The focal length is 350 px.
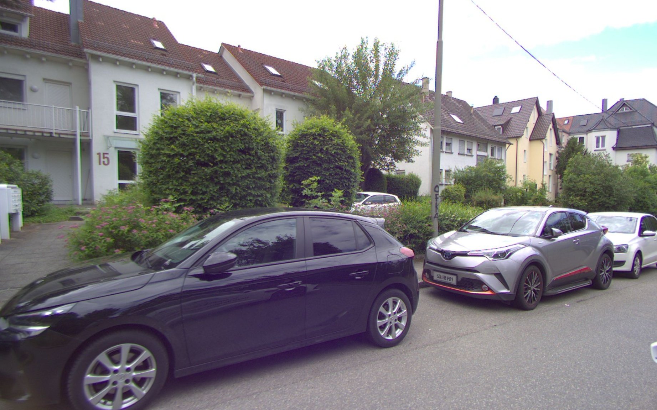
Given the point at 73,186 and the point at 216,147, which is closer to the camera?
the point at 216,147

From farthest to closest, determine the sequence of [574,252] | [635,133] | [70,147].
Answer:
1. [635,133]
2. [70,147]
3. [574,252]

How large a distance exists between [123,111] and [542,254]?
66.4ft

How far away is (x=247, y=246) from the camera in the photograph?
4.44 m

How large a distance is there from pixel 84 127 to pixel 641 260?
21.0m

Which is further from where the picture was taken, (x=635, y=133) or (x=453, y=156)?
(x=635, y=133)

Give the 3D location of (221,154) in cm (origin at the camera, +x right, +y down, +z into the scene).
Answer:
(-213, -95, 695)

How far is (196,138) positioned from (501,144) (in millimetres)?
38959

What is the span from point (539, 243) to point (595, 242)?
6.55 ft

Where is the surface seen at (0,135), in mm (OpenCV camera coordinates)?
(-13099, -2667, 13996)

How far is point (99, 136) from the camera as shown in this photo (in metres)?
14.7

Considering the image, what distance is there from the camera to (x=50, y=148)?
15126 mm

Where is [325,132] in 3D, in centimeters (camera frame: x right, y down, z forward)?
(-8, -186, 939)

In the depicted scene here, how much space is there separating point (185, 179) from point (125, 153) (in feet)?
48.3

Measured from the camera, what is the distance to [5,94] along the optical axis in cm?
1287

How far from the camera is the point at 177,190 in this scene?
6.82 m

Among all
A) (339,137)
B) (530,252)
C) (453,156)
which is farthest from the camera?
(453,156)

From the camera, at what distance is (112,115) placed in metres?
15.1

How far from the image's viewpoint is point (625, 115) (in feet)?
164

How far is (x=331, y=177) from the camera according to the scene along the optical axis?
31.0 feet

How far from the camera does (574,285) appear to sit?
20.9 ft

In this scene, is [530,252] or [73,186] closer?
[530,252]

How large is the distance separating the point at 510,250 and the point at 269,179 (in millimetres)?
4871
